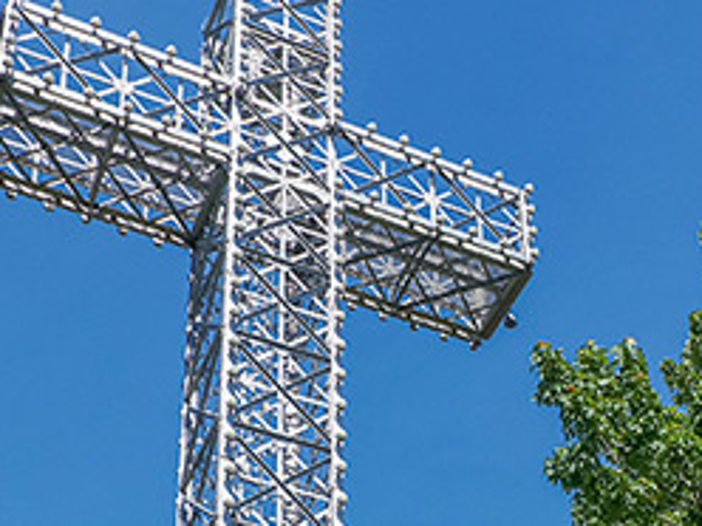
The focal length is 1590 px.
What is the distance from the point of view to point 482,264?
26225mm

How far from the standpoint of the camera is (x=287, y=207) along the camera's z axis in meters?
24.1

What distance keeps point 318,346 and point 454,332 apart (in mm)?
4649

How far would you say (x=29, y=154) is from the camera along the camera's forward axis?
80.0 feet

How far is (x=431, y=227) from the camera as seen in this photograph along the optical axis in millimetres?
25694

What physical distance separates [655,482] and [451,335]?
14.6 meters

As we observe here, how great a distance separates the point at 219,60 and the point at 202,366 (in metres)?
6.07

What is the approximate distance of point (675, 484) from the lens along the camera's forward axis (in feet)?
40.1

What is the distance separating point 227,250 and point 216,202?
1842mm

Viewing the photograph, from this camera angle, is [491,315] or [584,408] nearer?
[584,408]

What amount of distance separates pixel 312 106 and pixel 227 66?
1.47m

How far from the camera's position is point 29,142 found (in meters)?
24.6

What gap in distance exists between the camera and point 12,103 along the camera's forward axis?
23823mm

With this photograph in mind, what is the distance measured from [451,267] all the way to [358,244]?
5.70ft

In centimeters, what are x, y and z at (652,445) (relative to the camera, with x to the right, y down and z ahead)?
(238, 144, 1232)

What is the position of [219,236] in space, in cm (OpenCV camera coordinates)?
(-193, -39, 2359)

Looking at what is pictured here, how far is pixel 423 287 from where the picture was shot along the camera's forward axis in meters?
26.6

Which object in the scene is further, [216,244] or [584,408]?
[216,244]

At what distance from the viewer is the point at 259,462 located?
68.6ft

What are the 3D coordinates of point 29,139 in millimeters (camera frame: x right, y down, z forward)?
(-4857, -1856, 24640)
